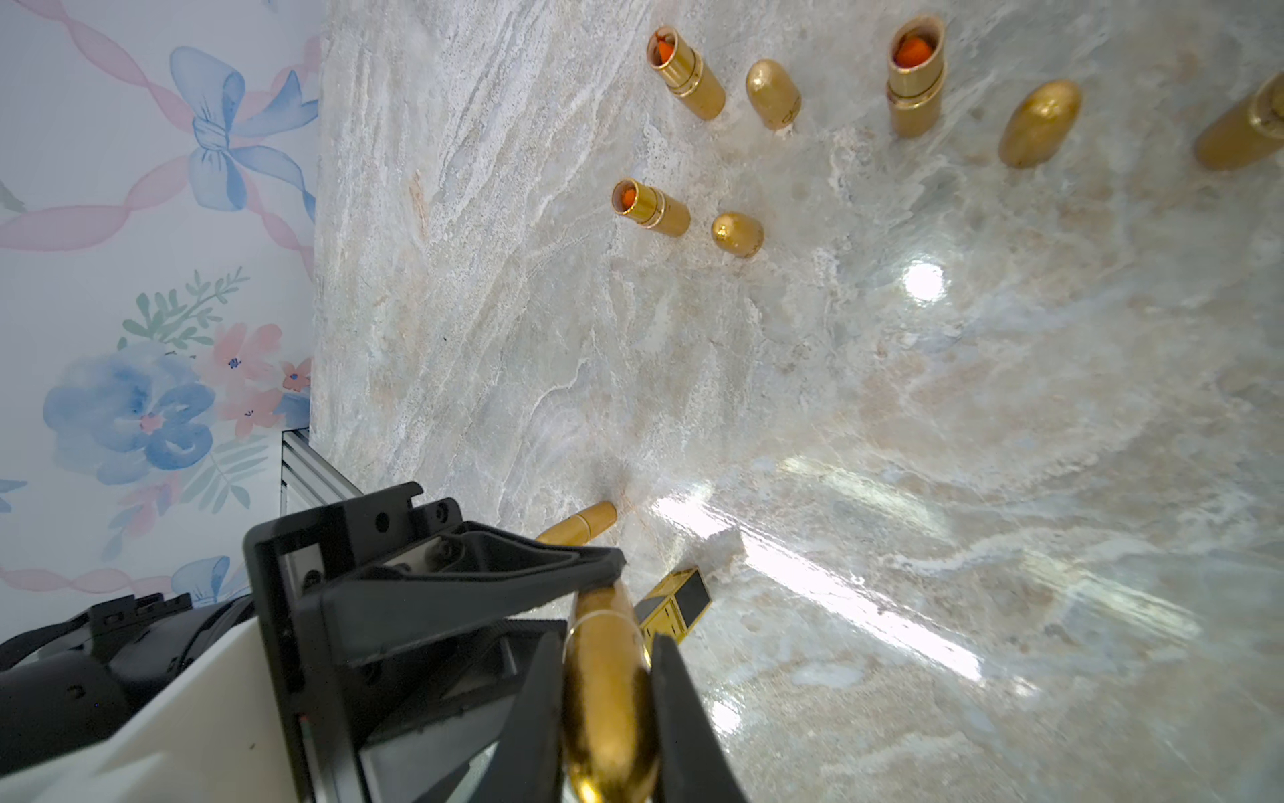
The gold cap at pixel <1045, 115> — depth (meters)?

Roughly 0.154 m

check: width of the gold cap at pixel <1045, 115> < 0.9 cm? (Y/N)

N

